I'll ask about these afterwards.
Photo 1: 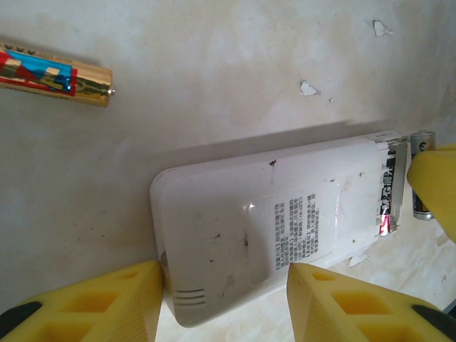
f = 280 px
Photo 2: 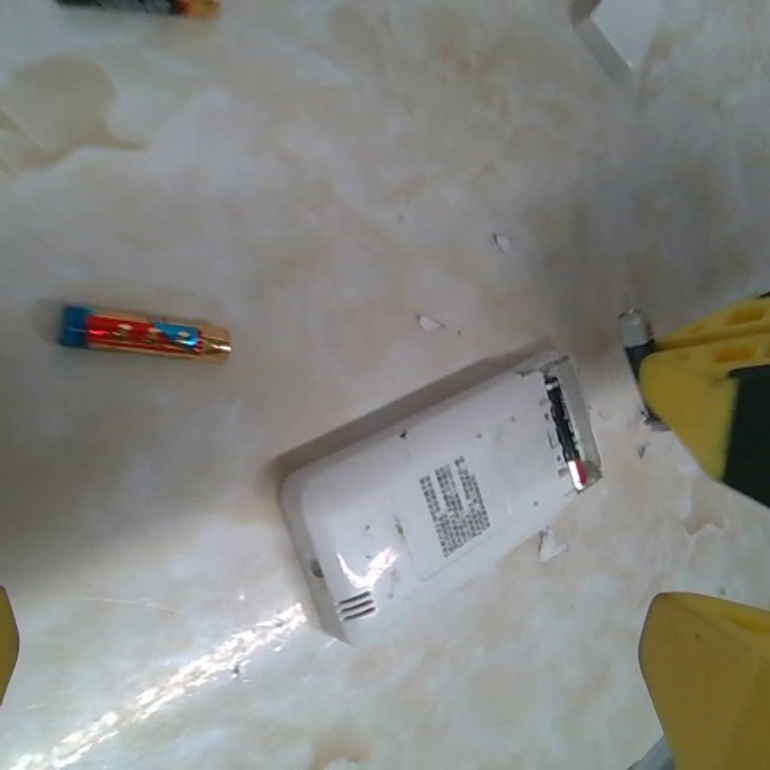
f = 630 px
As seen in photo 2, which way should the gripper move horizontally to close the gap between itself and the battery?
left
